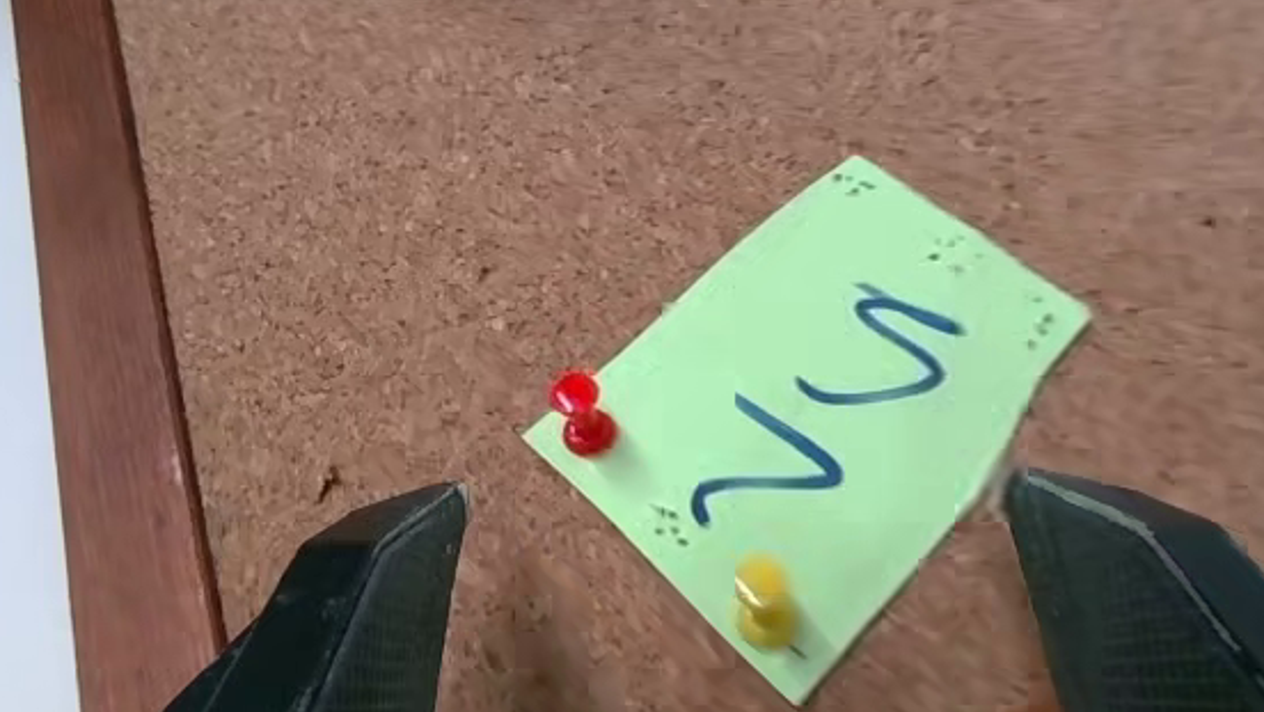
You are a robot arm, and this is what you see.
Input: How do the small yellow pushpin located at (761, 584) and the green note compare, which is closer to the camera?
(A) the small yellow pushpin (B) the green note
Output: (A) the small yellow pushpin
Input: Tell me the width of the green note in the real world.
(A) 3.6 centimetres (B) 2.5 centimetres (C) 5.3 centimetres
Output: (C) 5.3 centimetres
Input: the depth at the red pushpin located at (587, 436)?
(A) 6.8 centimetres (B) 12.8 centimetres
Output: (B) 12.8 centimetres
Input: Between the small yellow pushpin located at (761, 584) and the red pushpin located at (587, 436), what's the distance?
(A) 3.3 centimetres (B) 4.8 centimetres
Output: (A) 3.3 centimetres
